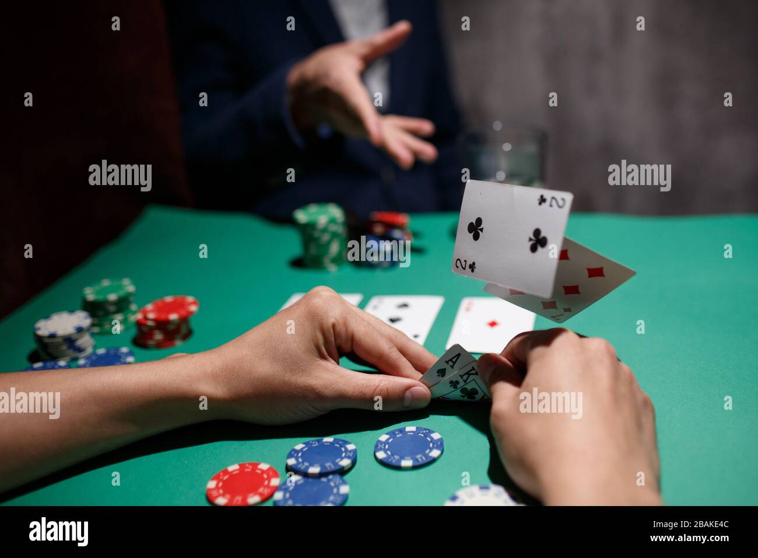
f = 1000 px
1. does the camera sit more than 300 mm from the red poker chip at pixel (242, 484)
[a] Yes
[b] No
[a] Yes
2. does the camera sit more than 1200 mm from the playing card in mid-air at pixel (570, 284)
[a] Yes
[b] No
[b] No
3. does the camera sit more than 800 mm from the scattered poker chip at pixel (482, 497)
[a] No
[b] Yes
[a] No
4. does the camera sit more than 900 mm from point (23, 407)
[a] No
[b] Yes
[a] No
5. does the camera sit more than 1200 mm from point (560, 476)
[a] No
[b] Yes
[a] No
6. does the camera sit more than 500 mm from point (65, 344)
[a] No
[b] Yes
[b] Yes
